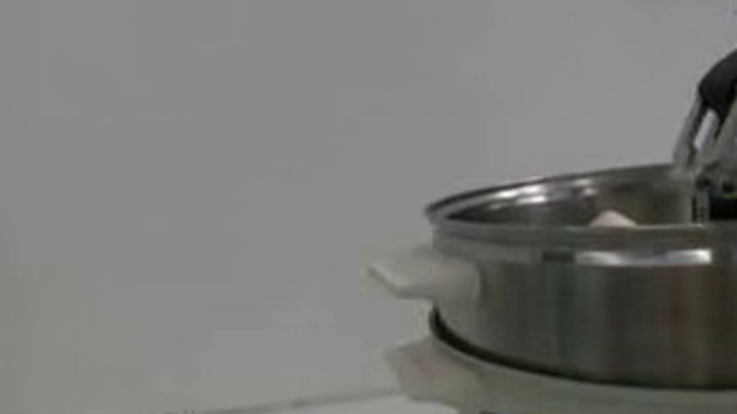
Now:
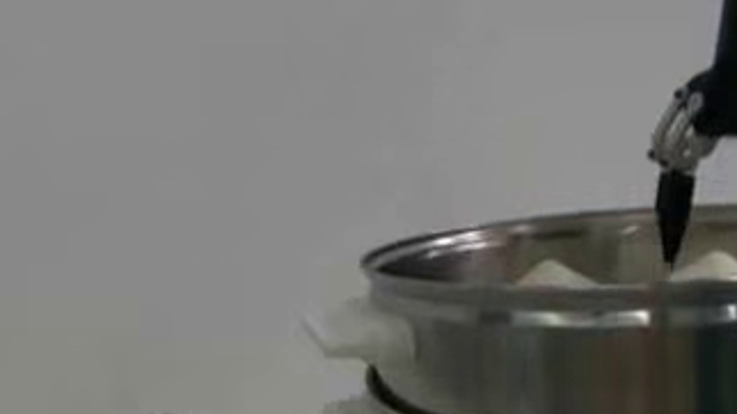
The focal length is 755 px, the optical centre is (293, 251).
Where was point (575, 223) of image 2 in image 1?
[636, 176]
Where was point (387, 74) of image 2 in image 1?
[446, 30]
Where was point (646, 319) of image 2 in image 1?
[707, 257]
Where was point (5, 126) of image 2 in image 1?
[75, 86]
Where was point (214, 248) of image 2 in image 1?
[274, 203]
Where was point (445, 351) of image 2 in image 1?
[509, 289]
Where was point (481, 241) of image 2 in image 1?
[544, 194]
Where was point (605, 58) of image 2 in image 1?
[668, 10]
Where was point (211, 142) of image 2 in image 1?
[272, 100]
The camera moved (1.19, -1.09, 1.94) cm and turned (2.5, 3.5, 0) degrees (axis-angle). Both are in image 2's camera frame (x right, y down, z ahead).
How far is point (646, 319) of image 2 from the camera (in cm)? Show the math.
Match in image 1: (707, 257)
Lens distortion: small
Corrected for the turn = (707, 257) rotated by (-2.5, -3.5, 0) degrees = (649, 289)
Disparity in y = 289 − 319 = -30 px
Pixels from centre = 289 − 251 = 38 px
Depth = (focal length × move down − pixels from centre × move ahead) ÷ disparity = (755 × (-1.09) − 38 × 1.94) ÷ (-30) = (-822.95 − 73.72) ÷ (-30) = -896.67 ÷ (-30) = 29.9 cm
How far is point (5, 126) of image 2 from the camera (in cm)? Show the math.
Match in image 1: (75, 86)
Lens distortion: small
Corrected for the turn = (75, 86) rotated by (-2.5, -3.5, 0) degrees = (26, 117)
Disparity in x = 26 − 5 = 21 px
Pixels from centre = 26 − 293 = -267 px
Depth = (focal length × move right − pixels from centre × move ahead) ÷ disparity = (755 × 1.19 − (-267) × 1.94) ÷ 21 = (898.45 − (-517.98)) ÷ 21 = 1416.43 ÷ 21 = 67.4 cm
